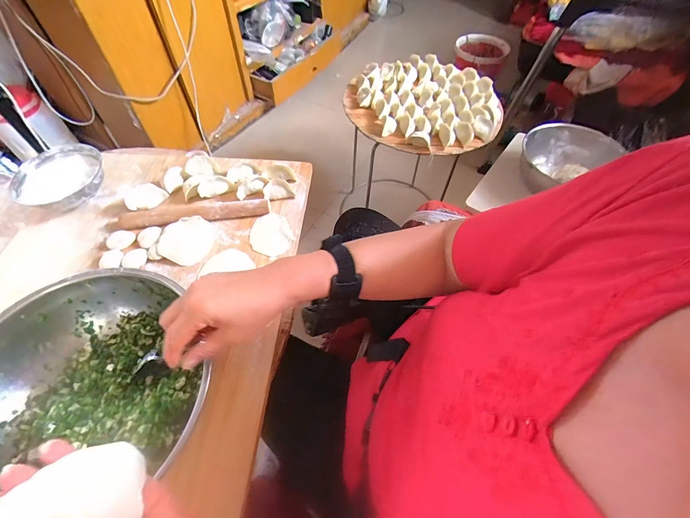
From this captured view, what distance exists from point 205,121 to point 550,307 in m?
1.65

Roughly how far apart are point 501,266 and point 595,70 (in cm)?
118.4

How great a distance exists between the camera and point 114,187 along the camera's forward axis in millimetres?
606

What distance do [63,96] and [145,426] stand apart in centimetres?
127.3

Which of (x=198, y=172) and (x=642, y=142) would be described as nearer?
(x=198, y=172)

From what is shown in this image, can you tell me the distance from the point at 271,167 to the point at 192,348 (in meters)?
0.39

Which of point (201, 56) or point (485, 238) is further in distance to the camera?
point (201, 56)

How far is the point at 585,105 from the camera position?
1107mm

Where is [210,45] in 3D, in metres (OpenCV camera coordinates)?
(-0.529, -0.837, 1.309)

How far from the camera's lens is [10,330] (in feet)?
1.29

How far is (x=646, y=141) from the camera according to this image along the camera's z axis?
4.137ft

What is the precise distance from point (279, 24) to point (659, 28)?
137.6 cm

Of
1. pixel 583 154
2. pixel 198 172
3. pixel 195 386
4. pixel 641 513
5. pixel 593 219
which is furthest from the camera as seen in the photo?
pixel 583 154

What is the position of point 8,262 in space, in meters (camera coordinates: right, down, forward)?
(-0.571, 0.005, 0.565)

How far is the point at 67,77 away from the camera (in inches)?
40.91

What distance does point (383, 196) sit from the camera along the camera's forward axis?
1.43 metres

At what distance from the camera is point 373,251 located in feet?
1.23

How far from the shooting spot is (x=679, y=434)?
0.15 m

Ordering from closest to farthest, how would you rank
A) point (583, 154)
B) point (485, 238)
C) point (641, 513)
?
1. point (641, 513)
2. point (485, 238)
3. point (583, 154)

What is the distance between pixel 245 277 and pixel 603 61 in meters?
1.34

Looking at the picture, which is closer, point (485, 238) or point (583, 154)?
point (485, 238)

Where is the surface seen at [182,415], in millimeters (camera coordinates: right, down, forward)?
(-173, 166, 353)

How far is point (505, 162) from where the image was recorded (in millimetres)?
866
